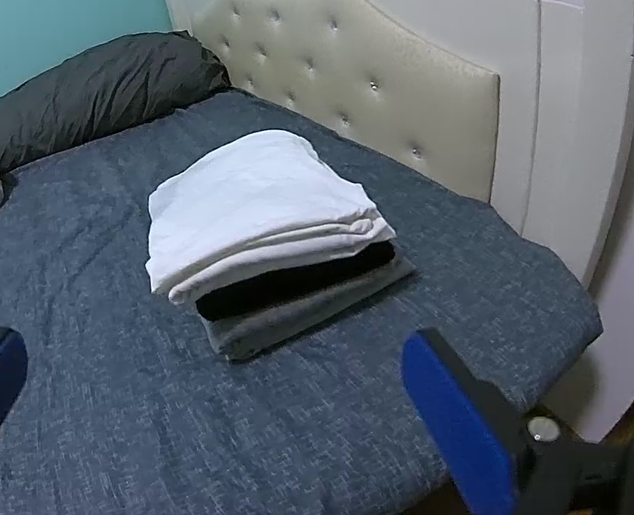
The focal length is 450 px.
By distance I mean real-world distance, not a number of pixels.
The distance of the spot at (262, 103) from the spot at (298, 230) is about 79.8 cm.
The spot at (602, 162) has a depth from the camera of 47.3 cm.
The spot at (540, 80) appears at a camera distance of 50.3 cm.
Along the optical axis, the spot at (58, 95) lies beyond the spot at (298, 230) by 63.5 cm.
The distance of the spot at (58, 95) from the spot at (201, 437) is about 112.2 cm.
